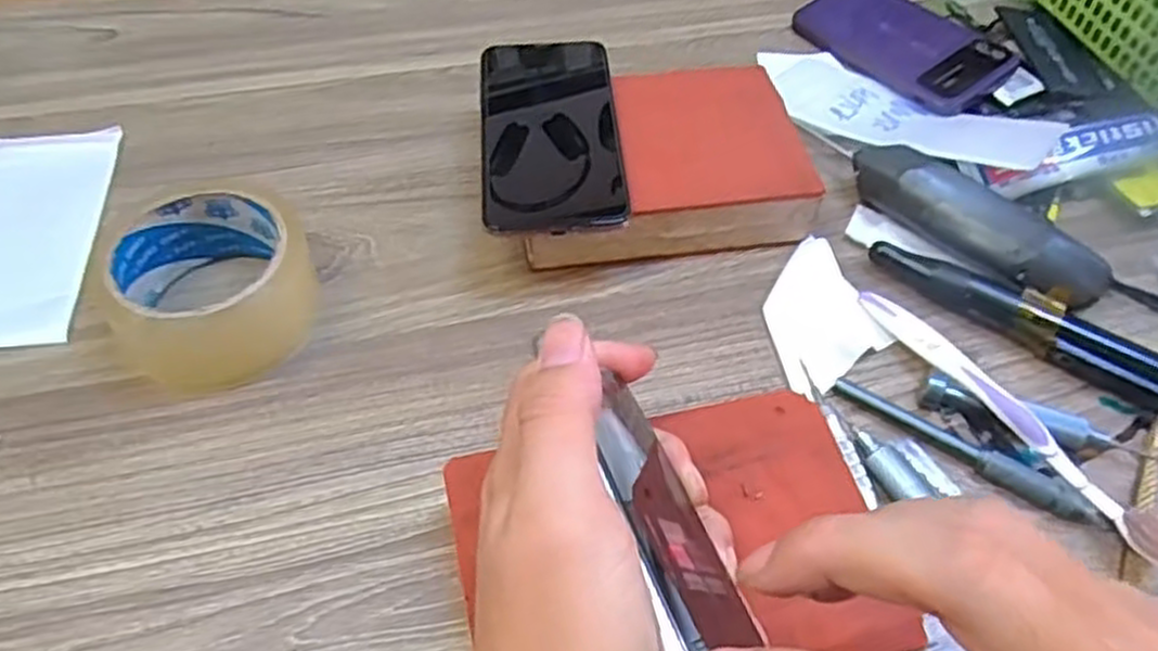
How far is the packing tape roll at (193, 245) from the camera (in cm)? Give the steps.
Edges: (102, 287), (317, 287)
Physical size across the line of sight ≈ 10.7 cm
Apparent size = 317 − 102 = 215 px
Focal length ≈ 830 px
Depth = focal length × physical size ÷ apparent size = 830 × 10.7 ÷ 215 = 41.3 cm
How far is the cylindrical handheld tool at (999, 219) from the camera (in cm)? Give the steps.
Edges: (854, 153), (1106, 292)
Physical size across the line of sight ≈ 15.9 cm
Apparent size = √((1106 − 854)² + (292 − 153)²) = 288 px
Depth = focal length × physical size ÷ apparent size = 830 × 15.9 ÷ 288 = 45.8 cm
